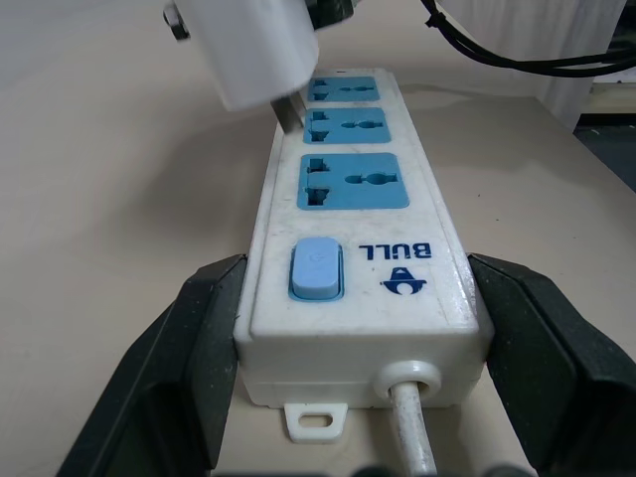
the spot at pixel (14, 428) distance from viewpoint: 10.3cm
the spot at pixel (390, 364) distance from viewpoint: 8.8cm
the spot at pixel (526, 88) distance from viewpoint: 26.5cm
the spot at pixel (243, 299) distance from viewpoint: 9.1cm
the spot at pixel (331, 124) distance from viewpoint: 15.6cm
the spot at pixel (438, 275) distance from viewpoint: 9.1cm
